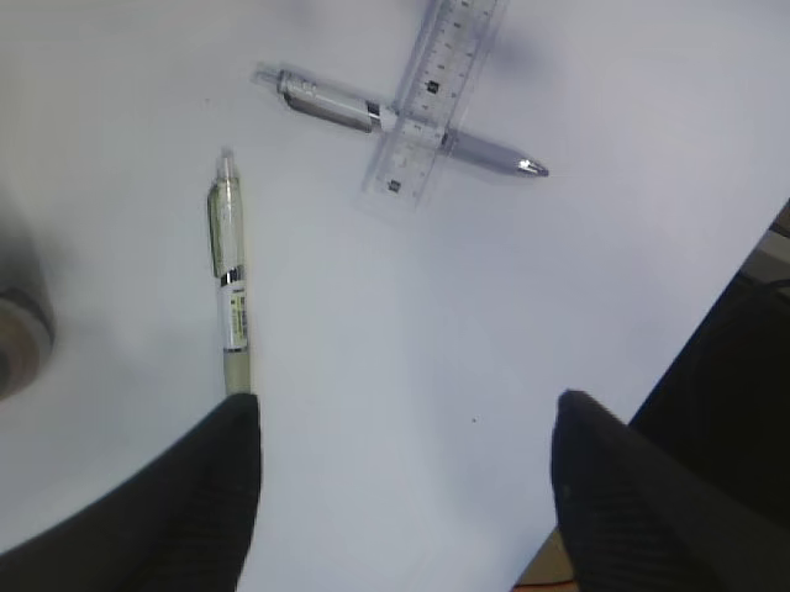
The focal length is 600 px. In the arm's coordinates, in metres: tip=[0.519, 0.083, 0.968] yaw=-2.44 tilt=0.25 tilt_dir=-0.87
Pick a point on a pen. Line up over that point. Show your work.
Pen: pixel (319, 99)
Where the gripper would land: (402, 294)
Offset right in the picture ≈ -0.040 m
Offset up in the picture ≈ 0.095 m
Picture right, in the arm's axes = (cos(yaw), sin(yaw)) = (cos(-2.44), sin(-2.44)) = (-0.764, -0.645)
Picture up, in the arm's axes = (-sin(yaw), cos(yaw)) = (0.645, -0.764)
Move = offset right * picture right + offset up * picture up = -0.040 * (-0.764, -0.645) + 0.095 * (0.645, -0.764) = (0.092, -0.047) m
Target = tip + move = (0.519, 0.083) + (0.092, -0.047) = (0.611, 0.036) m
Distance to move = sqrt(0.092^2 + (-0.047)^2) = 0.103 m
Already lined up (within 0.02 m)? 0.103 >= 0.02, so no
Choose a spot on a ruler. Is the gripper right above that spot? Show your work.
Ruler: pixel (459, 25)
Where the gripper would land: (402, 294)
Offset right in the picture ≈ 0.026 m
Offset up in the picture ≈ 0.130 m
Picture right, in the arm's axes = (cos(yaw), sin(yaw)) = (cos(-2.44), sin(-2.44)) = (-0.764, -0.645)
Picture up, in the arm's axes = (-sin(yaw), cos(yaw)) = (0.645, -0.764)
Move = offset right * picture right + offset up * picture up = 0.026 * (-0.764, -0.645) + 0.130 * (0.645, -0.764) = (0.064, -0.116) m
Target = tip + move = (0.519, 0.083) + (0.064, -0.116) = (0.583, -0.033) m
Distance to move = sqrt(0.064^2 + (-0.116)^2) = 0.132 m
Lined up (within 0.02 m)? 0.132 >= 0.02, so no
